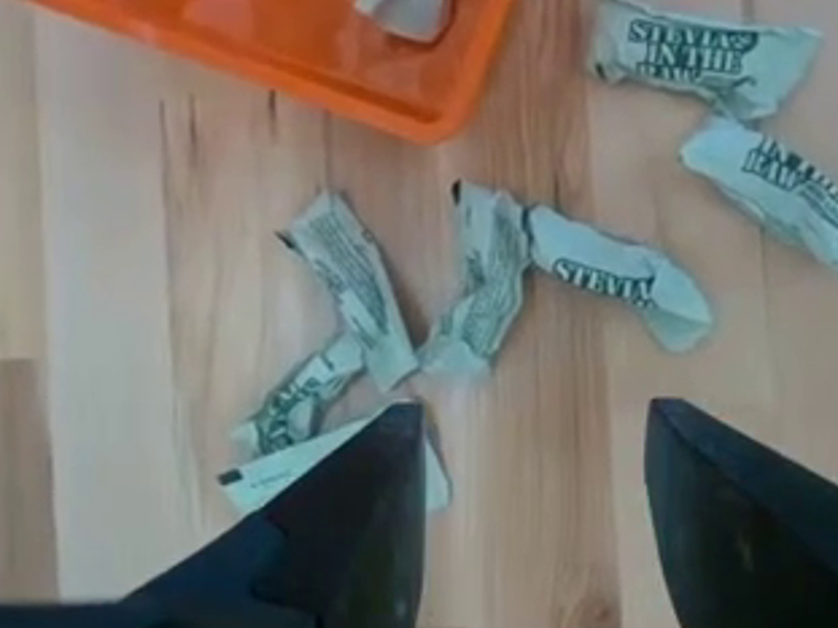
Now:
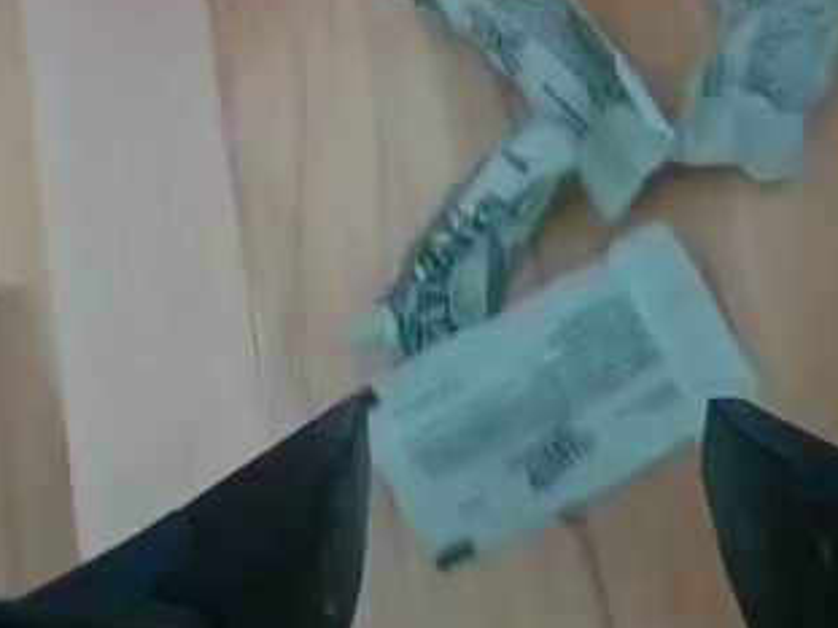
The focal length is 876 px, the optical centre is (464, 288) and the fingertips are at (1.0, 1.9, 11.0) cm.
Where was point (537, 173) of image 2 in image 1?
[339, 371]
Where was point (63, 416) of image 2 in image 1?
[50, 449]
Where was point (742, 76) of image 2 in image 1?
[459, 331]
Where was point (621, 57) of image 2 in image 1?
[396, 309]
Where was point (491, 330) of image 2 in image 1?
[312, 444]
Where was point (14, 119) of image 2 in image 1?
[31, 248]
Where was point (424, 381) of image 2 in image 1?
[270, 469]
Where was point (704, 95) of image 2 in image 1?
[439, 335]
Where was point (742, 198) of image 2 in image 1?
[457, 391]
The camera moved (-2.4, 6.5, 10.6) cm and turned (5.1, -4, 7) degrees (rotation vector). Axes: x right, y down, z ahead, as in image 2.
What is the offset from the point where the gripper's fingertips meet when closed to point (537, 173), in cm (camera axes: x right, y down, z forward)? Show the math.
Match in image 1: (339, 371)
Lens distortion: small
With the camera's turn undone = (339, 371) rotated by (-5.1, 4, -7) degrees = (415, 461)
Disparity in y = 461 - 173 = 288 px
Pixels from centre = 461 - 288 = 173 px
Depth = (focal length × move down - pixels from centre × move ahead) / disparity = (876 × 6.5 - 173 × 10.6) / 288 = (5694 - 1833.8) / 288 = 3860.2 / 288 = 13.4 cm
Right of the camera = (x - centre x) × depth / focal length = (537 - 464) × 13.4 / 876 = 1.1 cm
Down from the camera = (y - centre y) × depth / focal length = (173 - 288) × 13.4 / 876 = -1.8 cm
From the fingertips = (right, down, depth) - fingertips = (1.1, -1.8, 13.4) - (1.0, 1.9, 11.0) = (0.1, -3.7, 2.4) cm
Is that point where the fingertips would close? no
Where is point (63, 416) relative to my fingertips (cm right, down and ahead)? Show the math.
Match in image 1: (50, 449)
Lens distortion: small
With the camera's turn undone = (50, 449) rotated by (-5.1, 4, -7) degrees = (141, 571)
Disparity in y = 571 - 416 = 155 px
Pixels from centre = 571 - 288 = 283 px
Depth = (focal length × move down - pixels from centre × move ahead) / disparity = (876 × 6.5 - 283 × 10.6) / 155 = (5694 - 2999.8) / 155 = 2694.2 / 155 = 17.4 cm
Right of the camera = (x - centre x) × depth / focal length = (63 - 464) × 17.4 / 876 = -8.0 cm
Down from the camera = (y - centre y) × depth / focal length = (416 - 288) × 17.4 / 876 = 2.5 cm
From the fingertips = (right, down, depth) - fingertips = (-8.0, 2.5, 17.4) - (1.0, 1.9, 11.0) = (-9.0, 0.6, 6.4) cm
Is that point where the fingertips would close? no
